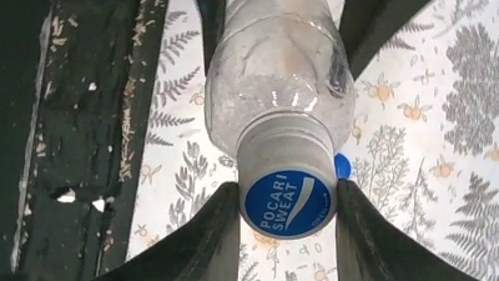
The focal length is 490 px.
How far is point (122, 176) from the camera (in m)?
0.411
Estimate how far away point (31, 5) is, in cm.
38.6
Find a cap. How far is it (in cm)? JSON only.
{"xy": [285, 157], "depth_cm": 13.9}
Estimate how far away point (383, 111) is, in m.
0.441
